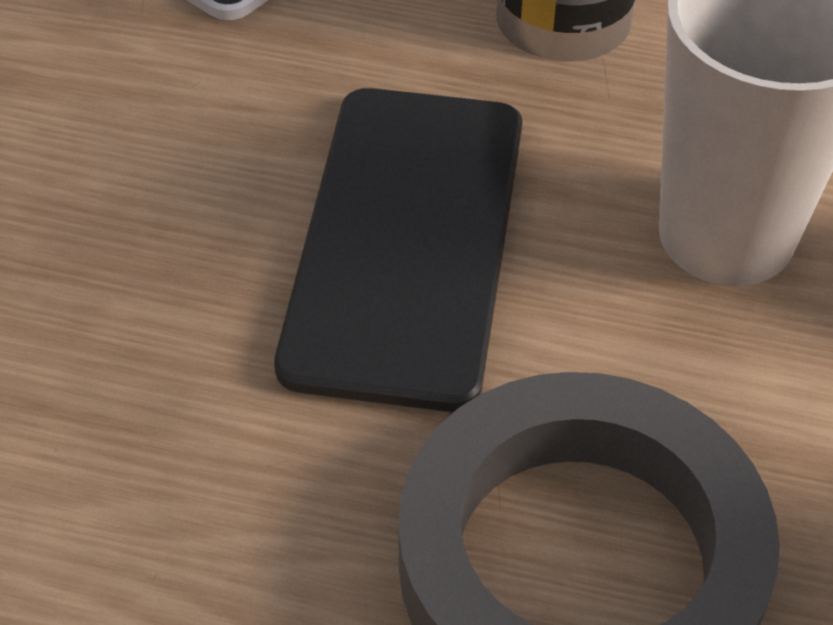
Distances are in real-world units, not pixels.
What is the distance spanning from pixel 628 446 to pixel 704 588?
0.059 m

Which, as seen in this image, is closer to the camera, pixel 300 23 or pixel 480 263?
pixel 480 263

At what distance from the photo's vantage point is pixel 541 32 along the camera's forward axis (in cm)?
61.4

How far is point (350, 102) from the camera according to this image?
594mm

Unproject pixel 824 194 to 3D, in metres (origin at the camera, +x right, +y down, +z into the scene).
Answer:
(0.154, -0.044, 0.576)

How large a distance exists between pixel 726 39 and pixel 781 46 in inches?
0.75

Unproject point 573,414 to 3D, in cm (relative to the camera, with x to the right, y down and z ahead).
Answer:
(4.9, 3.2, 48.2)

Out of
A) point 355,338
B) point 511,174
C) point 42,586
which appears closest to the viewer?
point 42,586

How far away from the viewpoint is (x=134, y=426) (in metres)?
0.507

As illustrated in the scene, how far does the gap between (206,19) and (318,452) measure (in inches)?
8.79

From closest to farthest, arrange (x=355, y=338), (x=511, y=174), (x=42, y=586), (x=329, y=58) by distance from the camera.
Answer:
(x=42, y=586), (x=355, y=338), (x=511, y=174), (x=329, y=58)

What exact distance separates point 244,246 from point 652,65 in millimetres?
187

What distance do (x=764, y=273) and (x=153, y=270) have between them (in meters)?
0.218

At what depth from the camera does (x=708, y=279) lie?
0.548 metres

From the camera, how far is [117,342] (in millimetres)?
529

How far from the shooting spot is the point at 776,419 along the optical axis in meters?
0.510

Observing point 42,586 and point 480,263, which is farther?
point 480,263

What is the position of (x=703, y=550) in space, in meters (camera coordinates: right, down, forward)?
(0.089, 0.074, 0.474)

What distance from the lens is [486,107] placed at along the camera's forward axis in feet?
1.945

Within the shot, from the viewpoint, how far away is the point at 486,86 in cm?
61.3

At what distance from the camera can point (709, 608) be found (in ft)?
1.439

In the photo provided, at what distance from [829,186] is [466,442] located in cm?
19.6
